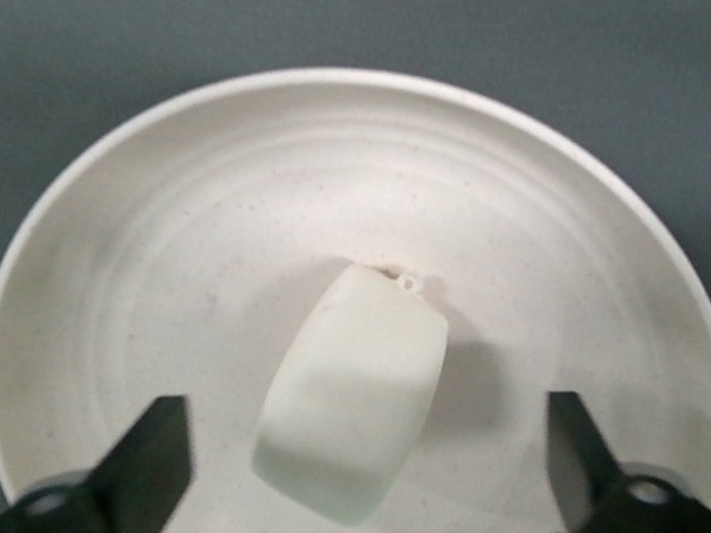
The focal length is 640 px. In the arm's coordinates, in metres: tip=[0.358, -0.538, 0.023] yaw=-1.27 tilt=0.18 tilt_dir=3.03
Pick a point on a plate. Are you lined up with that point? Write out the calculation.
Plate: at (168, 270)
Going straight down, the gripper lands at: (370, 438)
Error right in the picture ≈ -0.060 m
Error up in the picture ≈ 0.035 m
Picture right, in the arm's axes = (cos(yaw), sin(yaw)) = (cos(-1.27), sin(-1.27)) = (0.296, -0.955)
Picture up, in the arm's axes = (-sin(yaw), cos(yaw)) = (0.955, 0.296)
Move = error right · picture right + error up · picture up = -0.060 · (0.296, -0.955) + 0.035 · (0.955, 0.296) = (0.016, 0.068) m
New position = tip + move = (0.358, -0.538) + (0.016, 0.068) = (0.374, -0.470) m
Distance to move = √(0.016² + 0.068²) = 0.070 m
Lined up (within 0.02 m)? 0.070 ≥ 0.02, so no
